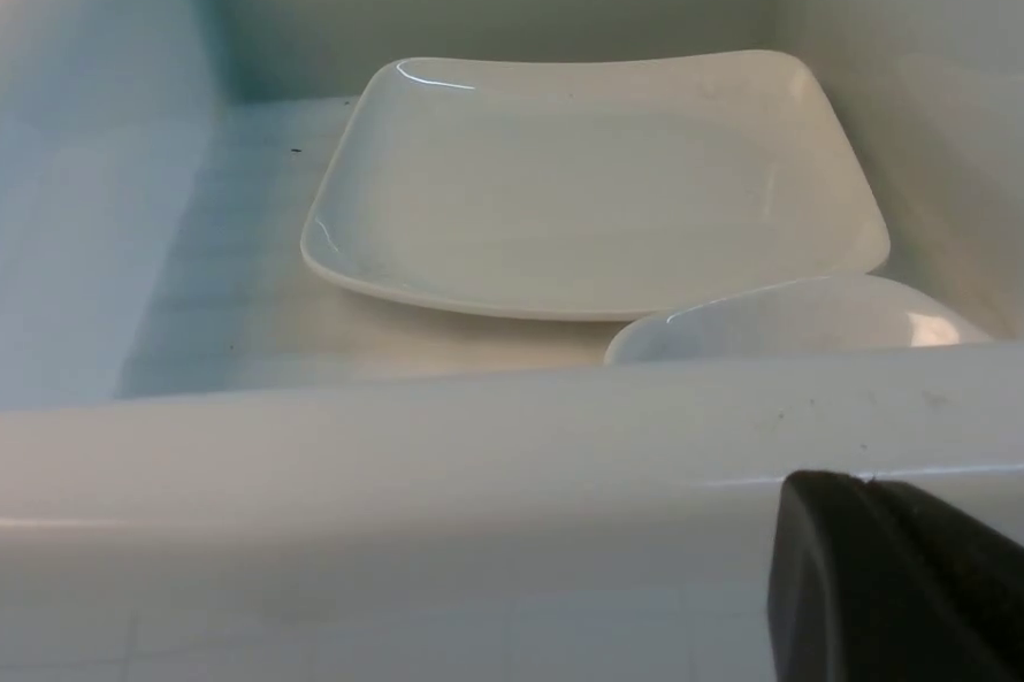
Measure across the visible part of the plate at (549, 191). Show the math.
Real size: about 25.2 cm
Edges: (317, 194), (865, 181)
Size in the image = sqrt((865 - 317)^2 + (194 - 181)^2) = 548 px
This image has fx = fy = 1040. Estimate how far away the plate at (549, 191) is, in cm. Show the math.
Depth = focal length * real size / size in the image = 1040 * 25.2 / 548 = 47.8 cm
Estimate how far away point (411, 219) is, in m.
0.483
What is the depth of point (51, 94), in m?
0.377
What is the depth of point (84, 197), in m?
0.397
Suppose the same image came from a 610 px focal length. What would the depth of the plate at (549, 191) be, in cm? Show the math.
Depth = focal length * real size / size in the image = 610 * 25.2 / 548 = 28.1 cm
